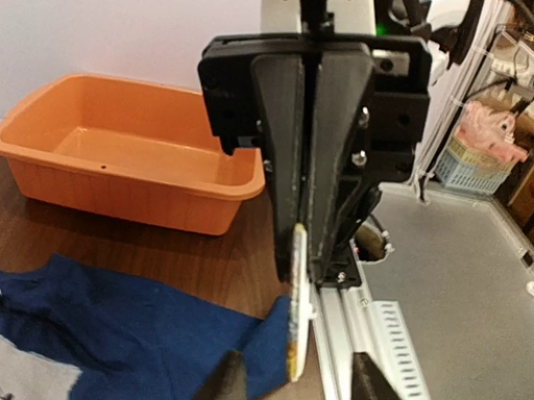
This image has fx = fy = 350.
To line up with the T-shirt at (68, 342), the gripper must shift left.
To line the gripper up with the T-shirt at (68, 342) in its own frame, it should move 22.5 centimetres to the left and 16.6 centimetres down.
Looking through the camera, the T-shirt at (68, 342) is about 27.3 centimetres away.
